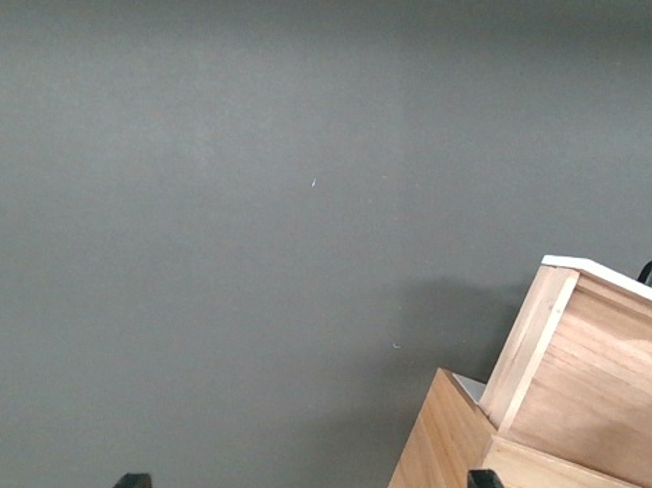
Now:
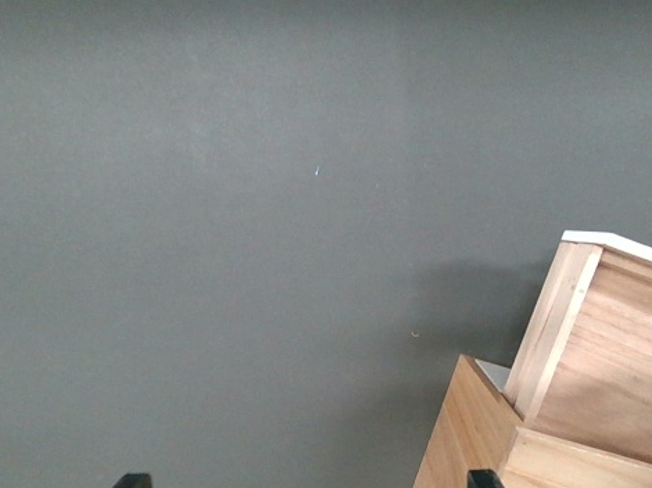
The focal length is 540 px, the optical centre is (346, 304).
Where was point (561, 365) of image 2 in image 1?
[534, 381]
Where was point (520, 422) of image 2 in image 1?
[495, 431]
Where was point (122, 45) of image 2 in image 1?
[134, 46]
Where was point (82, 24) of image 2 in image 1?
[96, 23]
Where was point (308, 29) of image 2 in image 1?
[315, 48]
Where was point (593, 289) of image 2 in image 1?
[568, 311]
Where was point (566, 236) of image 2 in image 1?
[546, 260]
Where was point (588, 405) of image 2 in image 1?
[558, 421]
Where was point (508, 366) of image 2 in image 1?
[484, 381]
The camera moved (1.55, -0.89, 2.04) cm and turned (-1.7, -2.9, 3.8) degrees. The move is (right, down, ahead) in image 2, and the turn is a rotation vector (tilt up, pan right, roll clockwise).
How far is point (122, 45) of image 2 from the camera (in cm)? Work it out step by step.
Same point in image 1: (134, 46)
Lens distortion: small
Without the rotation = (134, 46) rotated by (1.7, 2.9, -3.8) degrees = (145, 45)
Parallax in x = 145 - 122 = 23 px
Pixels from centre = 145 - 346 = -201 px
Depth = (focal length * move right - pixels from centre * move ahead) / parallax = (540 * 1.55 - (-201) * 2.04) / 23 = (837 - (-410.04)) / 23 = 1247.04 / 23 = 54.2 cm
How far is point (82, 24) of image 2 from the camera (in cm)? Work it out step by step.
Same point in image 1: (96, 23)
Lens distortion: small
Without the rotation = (96, 23) rotated by (1.7, 2.9, -3.8) degrees = (107, 25)
Parallax in x = 107 - 82 = 25 px
Pixels from centre = 107 - 346 = -239 px
Depth = (focal length * move right - pixels from centre * move ahead) / parallax = (540 * 1.55 - (-239) * 2.04) / 25 = (837 - (-487.56)) / 25 = 1324.56 / 25 = 53.0 cm
